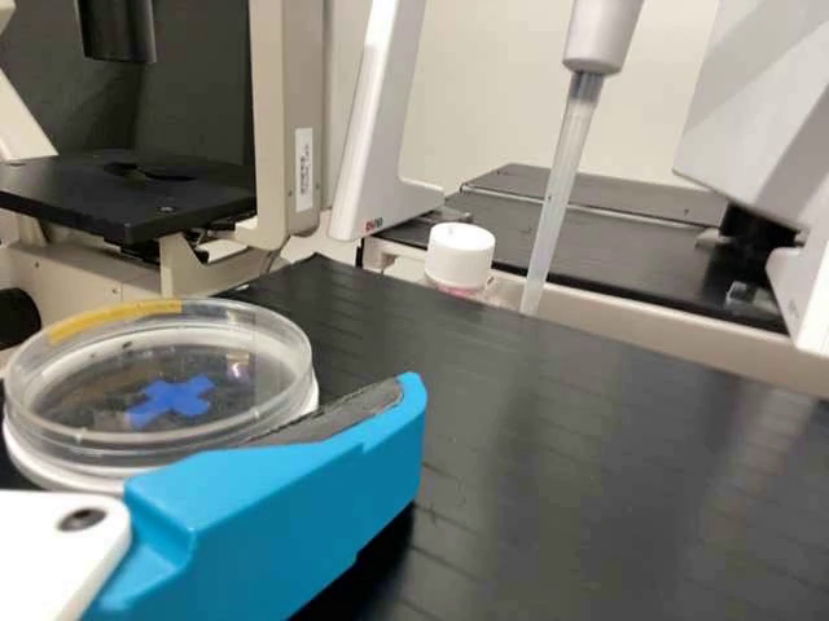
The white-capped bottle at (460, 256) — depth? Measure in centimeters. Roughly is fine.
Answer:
34 centimeters
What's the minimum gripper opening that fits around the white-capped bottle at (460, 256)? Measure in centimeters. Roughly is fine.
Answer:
4 centimeters
